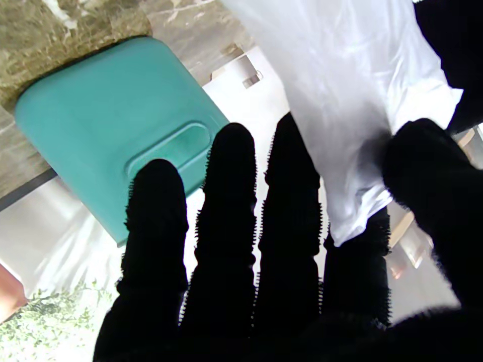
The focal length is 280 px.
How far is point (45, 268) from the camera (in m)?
0.478
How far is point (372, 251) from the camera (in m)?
0.099
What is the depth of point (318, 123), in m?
0.088
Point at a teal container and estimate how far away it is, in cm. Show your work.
Pixel: (119, 112)
Opposite edges: (62, 179), (190, 75)
Span in the image = √((190 - 62)² + (179 - 75)²) = 165 px
Actual span ≈ 14.6 cm
Depth = focal length · actual span / span in the image = 280 · 14.6 / 165 = 24.8 cm
